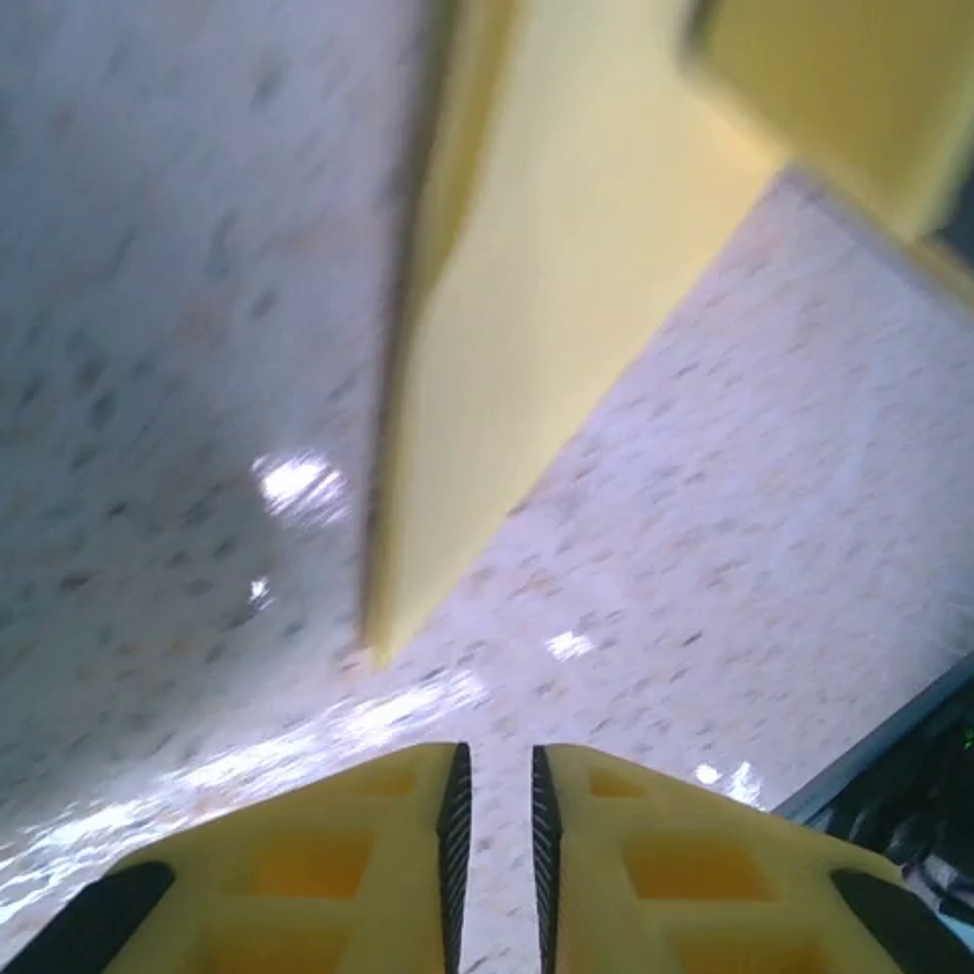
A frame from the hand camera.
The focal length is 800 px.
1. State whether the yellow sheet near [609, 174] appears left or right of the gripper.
Right
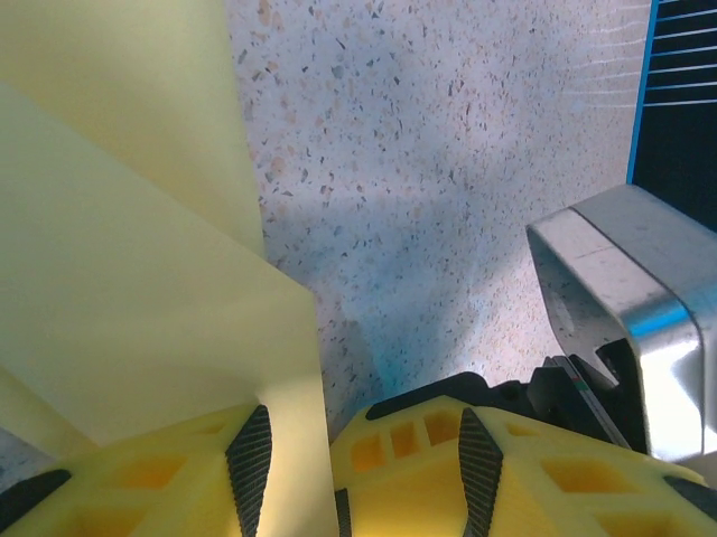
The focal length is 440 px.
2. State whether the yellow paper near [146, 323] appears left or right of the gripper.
Left
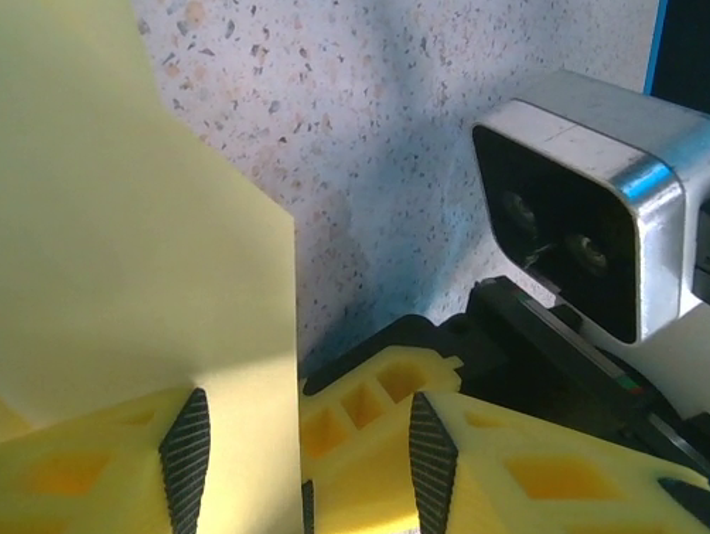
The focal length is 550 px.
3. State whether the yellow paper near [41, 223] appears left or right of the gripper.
Left
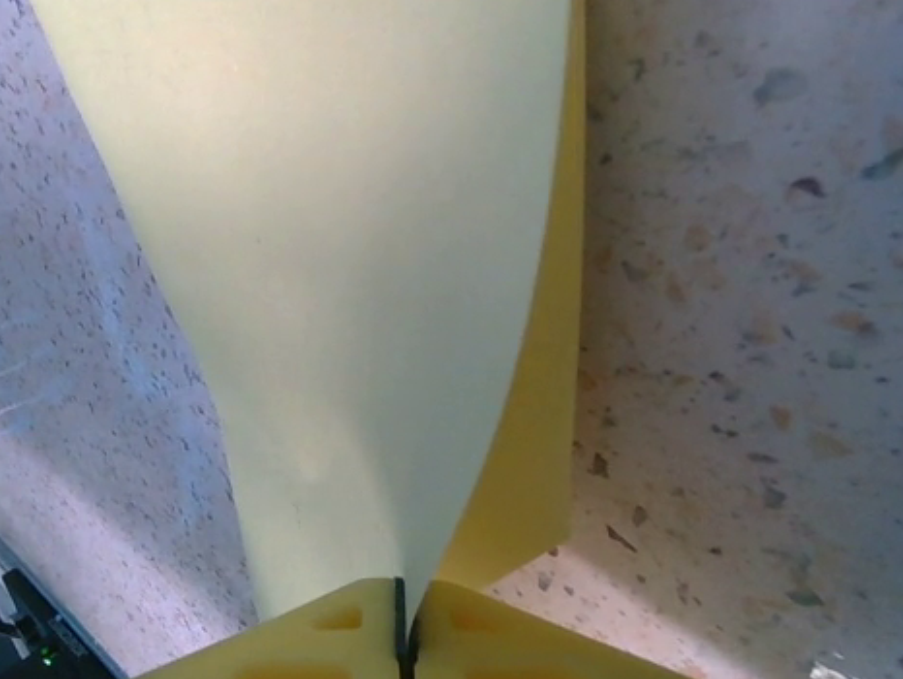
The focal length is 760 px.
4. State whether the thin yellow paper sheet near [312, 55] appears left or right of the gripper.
Left
